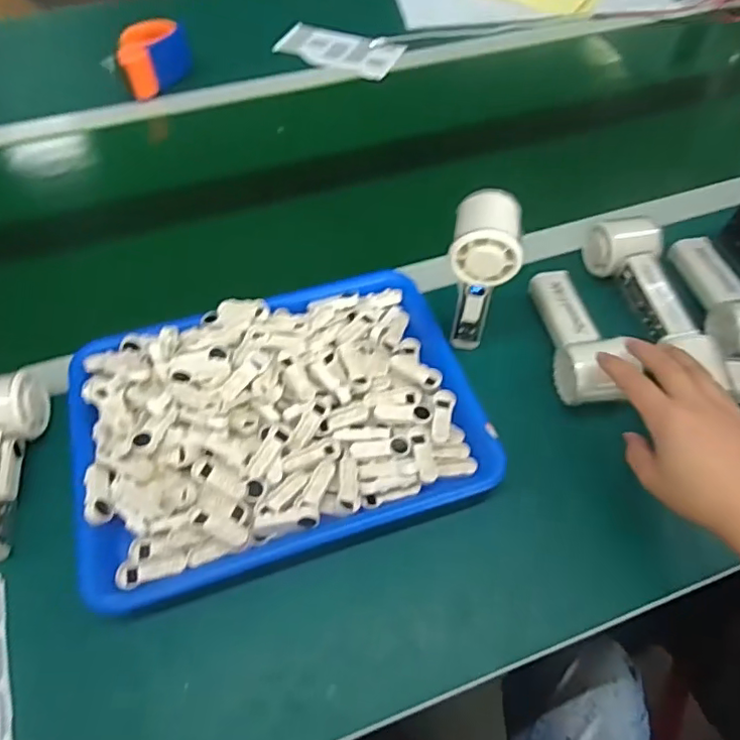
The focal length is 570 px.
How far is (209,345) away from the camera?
19.87 inches

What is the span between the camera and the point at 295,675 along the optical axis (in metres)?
0.404

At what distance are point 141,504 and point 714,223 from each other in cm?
64.8

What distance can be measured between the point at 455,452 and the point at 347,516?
4.29 inches

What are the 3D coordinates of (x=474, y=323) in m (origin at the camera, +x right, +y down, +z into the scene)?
(0.096, -0.043, 0.529)

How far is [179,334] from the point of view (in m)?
0.525

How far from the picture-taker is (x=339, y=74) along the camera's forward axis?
2.855ft

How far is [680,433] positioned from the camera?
0.398 m

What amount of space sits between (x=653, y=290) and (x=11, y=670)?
24.35 inches

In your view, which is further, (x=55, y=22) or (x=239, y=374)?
(x=55, y=22)

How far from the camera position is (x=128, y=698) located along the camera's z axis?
38.8 cm

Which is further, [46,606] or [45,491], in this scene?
[45,491]

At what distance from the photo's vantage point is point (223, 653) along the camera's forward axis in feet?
1.332

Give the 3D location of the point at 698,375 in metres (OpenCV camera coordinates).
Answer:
(0.241, 0.004, 0.423)

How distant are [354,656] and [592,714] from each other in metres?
0.307

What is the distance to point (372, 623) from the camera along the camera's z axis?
427mm

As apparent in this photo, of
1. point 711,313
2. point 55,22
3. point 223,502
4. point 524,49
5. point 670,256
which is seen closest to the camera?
point 223,502

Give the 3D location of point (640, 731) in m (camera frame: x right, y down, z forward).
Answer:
(0.275, 0.368, 0.584)

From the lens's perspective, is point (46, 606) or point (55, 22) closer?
point (46, 606)

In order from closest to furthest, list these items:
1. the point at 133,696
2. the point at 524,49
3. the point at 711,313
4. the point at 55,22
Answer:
the point at 133,696 → the point at 711,313 → the point at 524,49 → the point at 55,22

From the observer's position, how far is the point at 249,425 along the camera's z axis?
1.636 ft

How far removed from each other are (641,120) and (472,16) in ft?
1.128

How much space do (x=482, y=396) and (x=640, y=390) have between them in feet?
0.546
